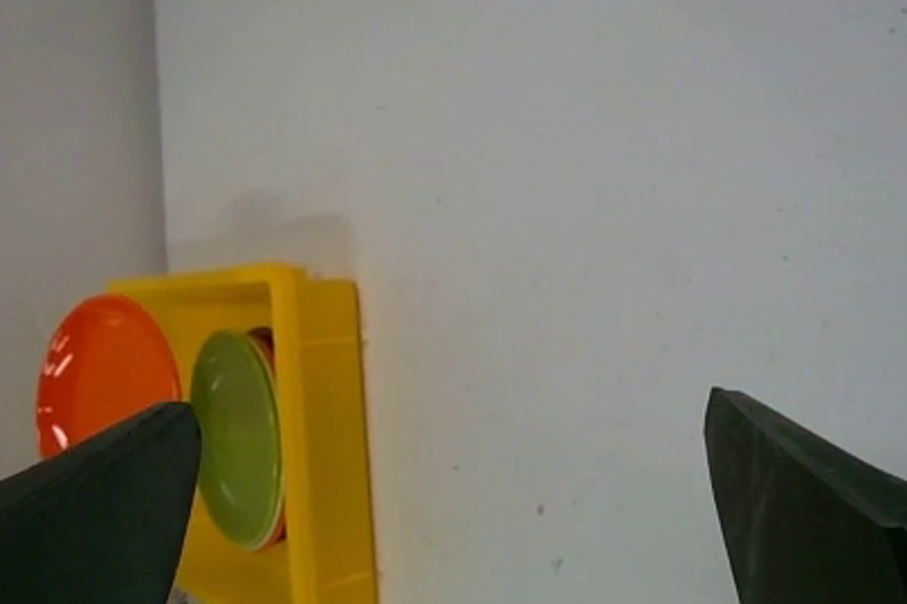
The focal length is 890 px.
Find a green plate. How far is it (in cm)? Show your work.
Location: (232, 389)
Edges: (226, 330), (248, 547)
Span in pixels = √((248 − 226)² + (547 − 330)²) = 218 px
True span ≈ 14.9 cm
Depth = focal length × true span / span in pixels = 890 × 14.9 / 218 = 60.8 cm
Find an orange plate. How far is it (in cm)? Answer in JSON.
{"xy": [111, 389], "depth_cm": 58.4}
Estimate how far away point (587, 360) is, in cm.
40.1
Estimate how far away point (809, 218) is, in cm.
30.9
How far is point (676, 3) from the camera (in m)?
0.349
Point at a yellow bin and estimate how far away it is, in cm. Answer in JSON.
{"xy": [301, 591], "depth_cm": 51.6}
